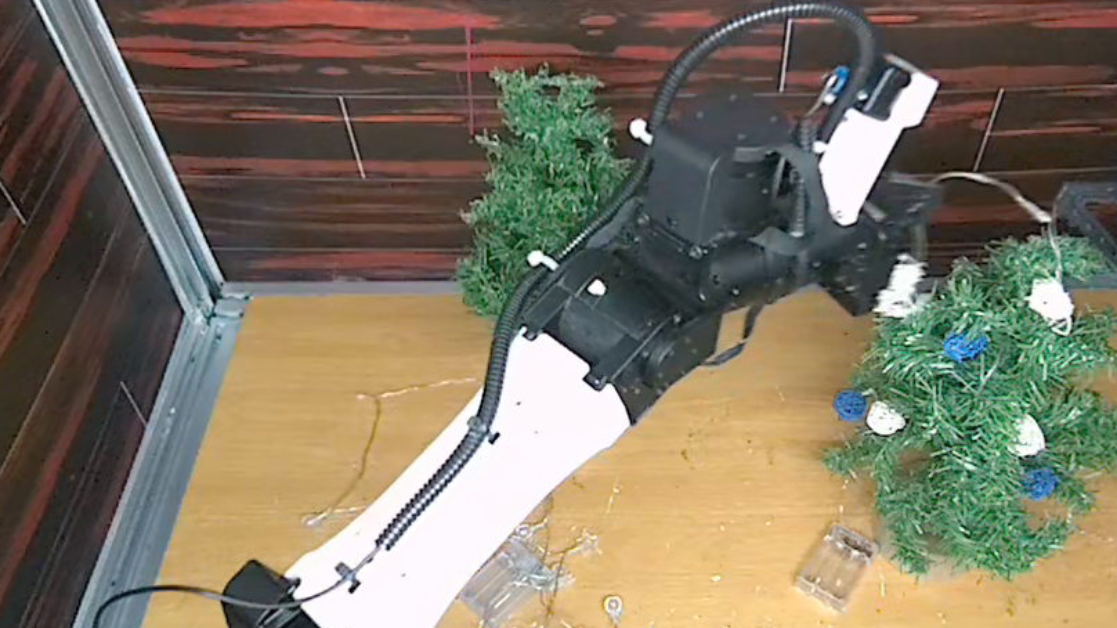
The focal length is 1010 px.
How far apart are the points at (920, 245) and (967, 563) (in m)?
0.317
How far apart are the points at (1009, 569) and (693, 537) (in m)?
0.305
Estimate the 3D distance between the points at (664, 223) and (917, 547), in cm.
44.6
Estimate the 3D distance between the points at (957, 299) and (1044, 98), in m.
0.418
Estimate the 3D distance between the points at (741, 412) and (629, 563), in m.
0.223
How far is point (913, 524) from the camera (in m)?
0.858
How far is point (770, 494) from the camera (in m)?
1.051
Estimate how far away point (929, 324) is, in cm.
78.3
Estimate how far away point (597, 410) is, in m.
0.502
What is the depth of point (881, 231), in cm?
57.6
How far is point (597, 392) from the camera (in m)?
0.503
